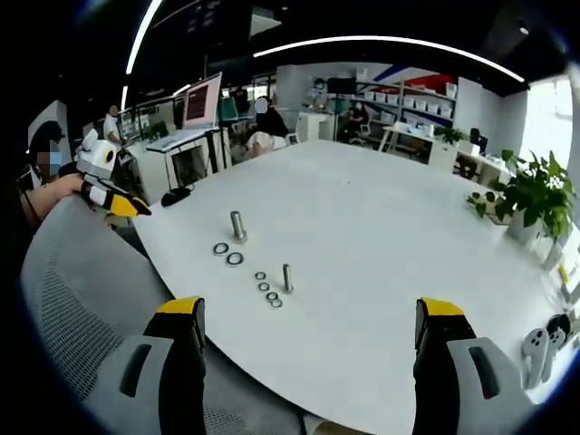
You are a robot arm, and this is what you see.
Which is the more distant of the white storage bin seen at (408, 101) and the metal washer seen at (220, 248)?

The white storage bin

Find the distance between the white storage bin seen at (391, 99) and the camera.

387.5 centimetres

